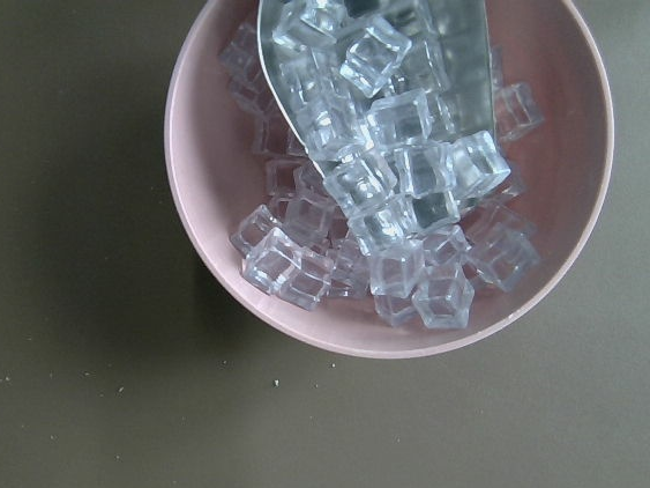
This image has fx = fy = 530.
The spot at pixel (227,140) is 4.0cm above the table.
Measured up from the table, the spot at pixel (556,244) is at 8.3cm.
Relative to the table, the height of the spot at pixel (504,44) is 5.5cm.
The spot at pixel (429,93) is 8.9cm above the table.
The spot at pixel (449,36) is 9.0cm above the table.
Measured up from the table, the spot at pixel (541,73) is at 6.5cm.
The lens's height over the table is 33.4cm.
